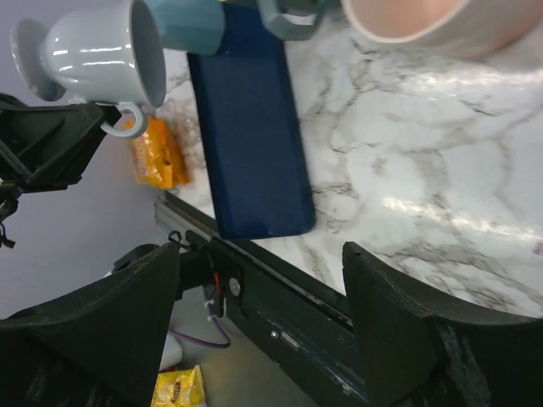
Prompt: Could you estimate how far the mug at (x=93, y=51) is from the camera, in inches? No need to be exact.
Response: 10 in from the camera.

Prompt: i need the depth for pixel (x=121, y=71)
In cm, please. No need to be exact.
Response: Roughly 25 cm.

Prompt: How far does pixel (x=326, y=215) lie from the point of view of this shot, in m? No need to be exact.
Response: Depth: 0.35 m.

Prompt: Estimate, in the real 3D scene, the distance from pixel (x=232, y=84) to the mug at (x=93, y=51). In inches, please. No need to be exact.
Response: Approximately 9 in.

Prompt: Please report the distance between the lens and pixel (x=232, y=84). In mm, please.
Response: It's roughly 458 mm from the lens.

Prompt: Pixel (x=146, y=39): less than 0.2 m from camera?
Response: No.

